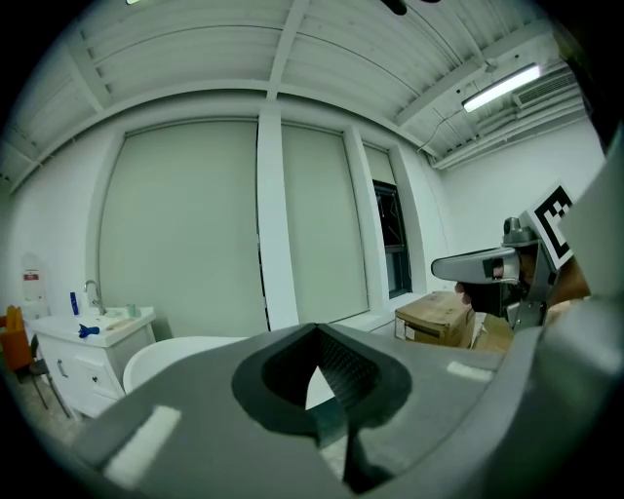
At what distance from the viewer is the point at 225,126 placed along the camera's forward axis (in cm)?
98.9

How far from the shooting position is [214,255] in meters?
0.912

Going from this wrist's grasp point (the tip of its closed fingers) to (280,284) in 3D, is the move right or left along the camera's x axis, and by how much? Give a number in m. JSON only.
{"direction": "left", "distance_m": 0.235}

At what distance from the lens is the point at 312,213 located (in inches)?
49.08

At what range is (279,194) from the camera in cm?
102.3

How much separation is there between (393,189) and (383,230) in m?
0.587

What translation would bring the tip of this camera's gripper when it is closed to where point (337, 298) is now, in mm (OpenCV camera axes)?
(204, 368, 1155)

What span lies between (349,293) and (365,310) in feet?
0.890

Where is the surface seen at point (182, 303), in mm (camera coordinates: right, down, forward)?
(-909, 363, 790)

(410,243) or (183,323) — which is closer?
(183,323)

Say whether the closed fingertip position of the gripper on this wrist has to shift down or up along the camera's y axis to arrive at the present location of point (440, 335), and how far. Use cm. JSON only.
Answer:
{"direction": "down", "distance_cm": 45.0}

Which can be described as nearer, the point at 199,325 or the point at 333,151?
the point at 199,325

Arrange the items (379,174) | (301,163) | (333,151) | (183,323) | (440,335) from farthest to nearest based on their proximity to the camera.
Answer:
(379,174) > (333,151) > (301,163) > (183,323) > (440,335)

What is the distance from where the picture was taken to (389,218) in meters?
1.855

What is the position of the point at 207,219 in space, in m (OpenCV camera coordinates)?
(-0.766, -0.227, 0.912)

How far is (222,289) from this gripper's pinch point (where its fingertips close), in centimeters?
104.9

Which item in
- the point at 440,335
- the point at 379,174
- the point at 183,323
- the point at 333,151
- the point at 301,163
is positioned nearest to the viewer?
the point at 440,335

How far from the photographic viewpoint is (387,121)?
1.333m

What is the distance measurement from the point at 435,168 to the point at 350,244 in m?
2.384

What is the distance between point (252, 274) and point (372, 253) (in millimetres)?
1047

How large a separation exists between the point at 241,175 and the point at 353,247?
3.798ft

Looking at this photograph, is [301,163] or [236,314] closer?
[236,314]

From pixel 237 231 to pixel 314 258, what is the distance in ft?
2.083

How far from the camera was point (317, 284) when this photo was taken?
47.45 inches

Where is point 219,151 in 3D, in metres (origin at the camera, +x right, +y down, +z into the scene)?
(-0.785, -0.835, 0.967)

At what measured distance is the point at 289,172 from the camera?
1199 millimetres

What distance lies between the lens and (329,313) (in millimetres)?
1222
